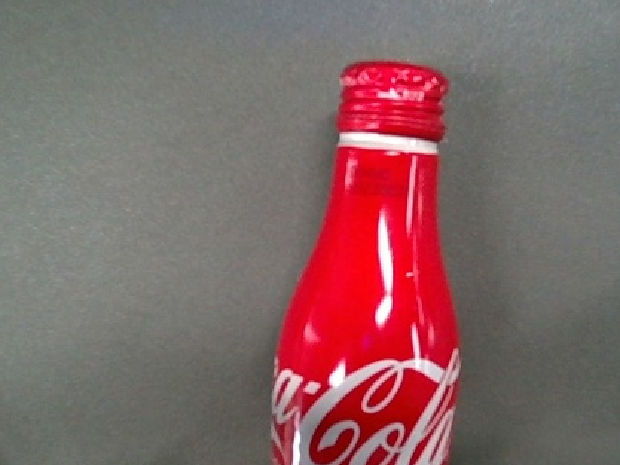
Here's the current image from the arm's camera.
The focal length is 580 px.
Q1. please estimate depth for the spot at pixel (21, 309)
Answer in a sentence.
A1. The estimated depth of the spot at pixel (21, 309) from the camera is 19.3 cm.

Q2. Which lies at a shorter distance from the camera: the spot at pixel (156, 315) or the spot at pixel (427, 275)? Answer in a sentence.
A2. Weighing the spot at pixel (156, 315) against the spot at pixel (427, 275) for camera distance, the nearer is the spot at pixel (427, 275).

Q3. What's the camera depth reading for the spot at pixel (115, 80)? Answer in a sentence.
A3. Measured from the camera, the spot at pixel (115, 80) is 18.3 cm away.

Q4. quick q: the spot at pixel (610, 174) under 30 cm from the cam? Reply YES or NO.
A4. YES

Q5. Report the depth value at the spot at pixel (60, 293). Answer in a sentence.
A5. The spot at pixel (60, 293) appears at a camera distance of 19.1 cm.

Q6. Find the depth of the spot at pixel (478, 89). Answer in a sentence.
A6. Seen from the camera, the spot at pixel (478, 89) lies at a depth of 17.1 cm.

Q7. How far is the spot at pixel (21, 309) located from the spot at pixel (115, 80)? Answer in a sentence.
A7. Between the spot at pixel (21, 309) and the spot at pixel (115, 80), the distance is 8.1 cm.

